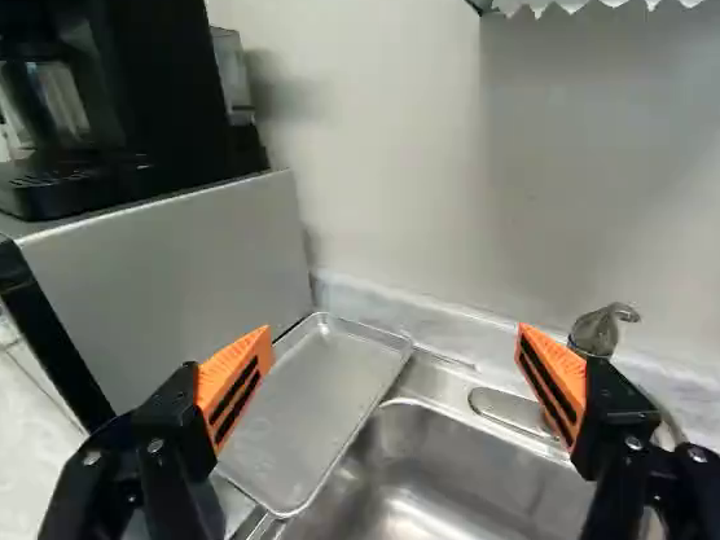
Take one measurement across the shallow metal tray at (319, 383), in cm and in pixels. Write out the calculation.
Actual span ≈ 31.5 cm
Edges: (244, 491), (361, 324)
Span in the image = √((361 − 244)² + (491 − 324)²) = 204 px
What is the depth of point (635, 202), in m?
0.379
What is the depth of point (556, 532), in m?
0.422
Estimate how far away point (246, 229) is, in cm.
46.0
